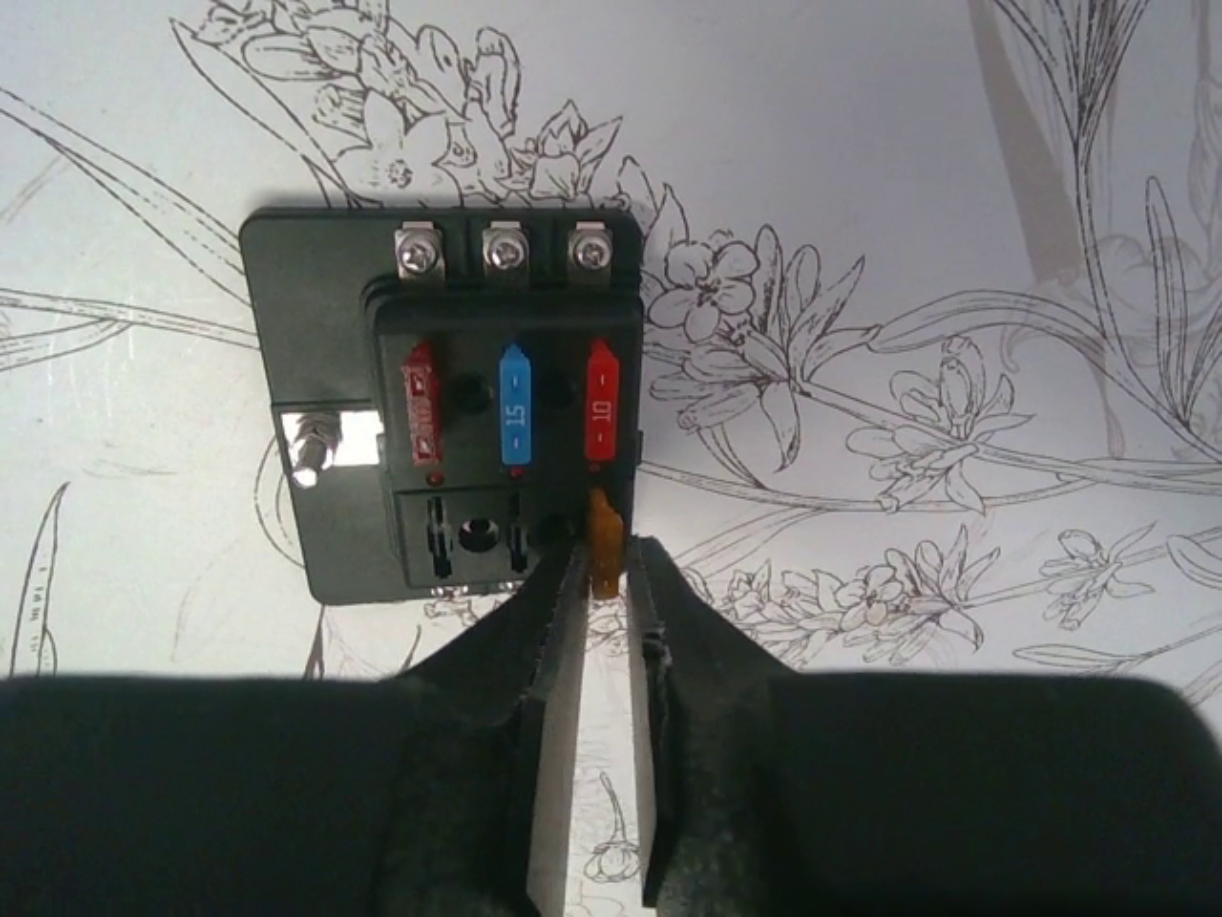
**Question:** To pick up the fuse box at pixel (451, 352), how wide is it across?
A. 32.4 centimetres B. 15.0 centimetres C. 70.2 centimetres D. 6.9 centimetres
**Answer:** D.

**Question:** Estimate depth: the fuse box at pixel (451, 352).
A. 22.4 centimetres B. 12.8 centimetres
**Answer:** B.

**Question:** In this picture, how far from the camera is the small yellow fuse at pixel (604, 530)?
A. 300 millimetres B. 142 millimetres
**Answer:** B.

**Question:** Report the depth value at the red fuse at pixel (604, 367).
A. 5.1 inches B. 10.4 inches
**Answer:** A.

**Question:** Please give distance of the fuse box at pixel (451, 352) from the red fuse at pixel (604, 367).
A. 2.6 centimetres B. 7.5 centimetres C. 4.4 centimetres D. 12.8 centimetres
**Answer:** A.

